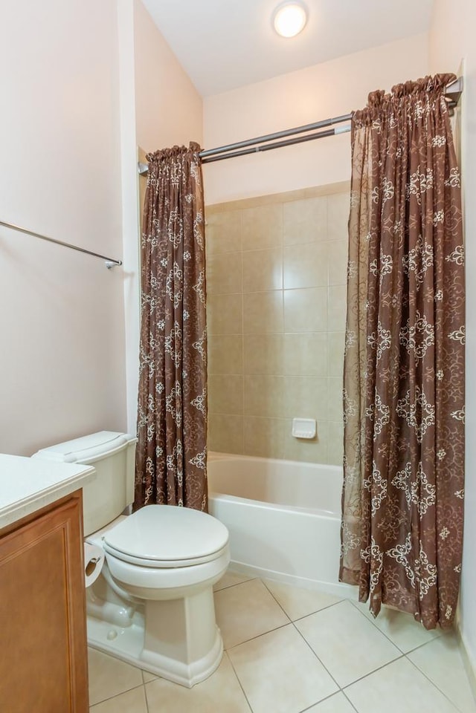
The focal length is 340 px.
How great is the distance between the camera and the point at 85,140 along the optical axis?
5.07 ft

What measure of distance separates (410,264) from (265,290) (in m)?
1.11

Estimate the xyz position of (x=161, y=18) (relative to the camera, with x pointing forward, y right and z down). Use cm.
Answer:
(185, -42, -185)

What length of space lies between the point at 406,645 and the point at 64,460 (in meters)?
1.44

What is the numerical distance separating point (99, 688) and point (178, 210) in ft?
6.23

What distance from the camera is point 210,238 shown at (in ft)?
7.89

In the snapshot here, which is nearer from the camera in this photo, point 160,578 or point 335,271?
point 160,578

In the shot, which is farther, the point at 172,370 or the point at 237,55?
the point at 237,55

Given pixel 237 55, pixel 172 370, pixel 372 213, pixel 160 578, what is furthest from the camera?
pixel 237 55

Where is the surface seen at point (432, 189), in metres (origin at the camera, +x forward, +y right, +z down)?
(1.24, 0.71, -0.61)

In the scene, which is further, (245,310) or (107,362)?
(245,310)

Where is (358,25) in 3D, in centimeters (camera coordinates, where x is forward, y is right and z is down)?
(186, 66, -182)

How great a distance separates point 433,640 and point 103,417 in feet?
5.42

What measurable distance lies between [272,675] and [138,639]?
20.3 inches

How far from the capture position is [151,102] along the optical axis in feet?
6.10

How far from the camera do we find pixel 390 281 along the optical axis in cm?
128

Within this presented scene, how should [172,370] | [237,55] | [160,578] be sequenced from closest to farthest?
[160,578] < [172,370] < [237,55]

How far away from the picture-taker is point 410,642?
128 centimetres

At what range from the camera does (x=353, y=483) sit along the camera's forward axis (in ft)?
4.56

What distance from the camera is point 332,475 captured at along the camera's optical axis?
83.0 inches

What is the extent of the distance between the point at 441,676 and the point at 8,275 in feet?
6.69

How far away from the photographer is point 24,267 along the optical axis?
1.27m

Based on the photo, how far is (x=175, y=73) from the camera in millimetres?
2090
